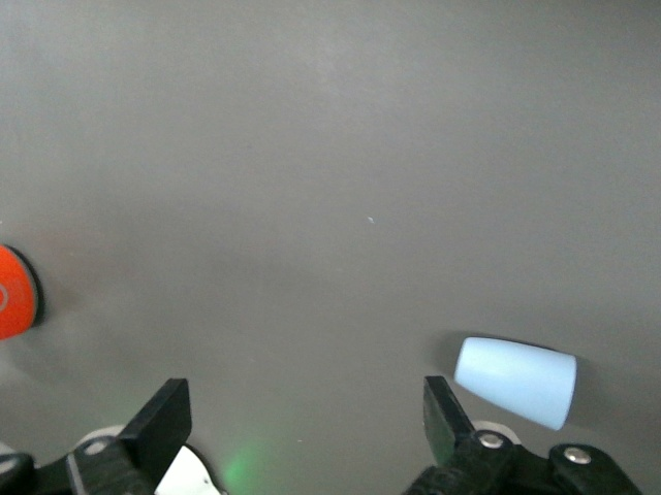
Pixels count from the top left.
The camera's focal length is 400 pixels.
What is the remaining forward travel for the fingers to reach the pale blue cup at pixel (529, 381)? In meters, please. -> The pale blue cup at pixel (529, 381): 0.220 meters.
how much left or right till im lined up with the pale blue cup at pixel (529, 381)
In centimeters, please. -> 20.2 centimeters to the right, more or less.
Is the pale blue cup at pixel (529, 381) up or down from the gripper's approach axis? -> The gripper should go down.
